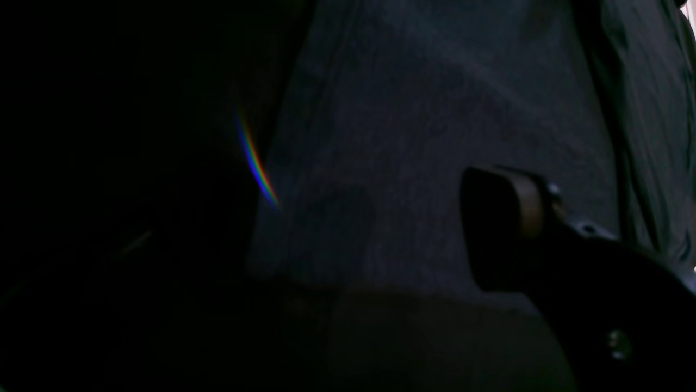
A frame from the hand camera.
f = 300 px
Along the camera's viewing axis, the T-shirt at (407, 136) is one hundred forty-one millimetres out.
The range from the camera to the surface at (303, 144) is one hundred sixteen millimetres.
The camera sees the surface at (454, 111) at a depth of one hundred fifty-four millimetres.
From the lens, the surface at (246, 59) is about one hundred five millimetres away.
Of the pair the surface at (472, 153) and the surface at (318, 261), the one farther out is the surface at (472, 153).
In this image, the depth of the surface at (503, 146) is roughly one hundred seventy-five millimetres.
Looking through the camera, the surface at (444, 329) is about one hundred fifty-eight millimetres away.
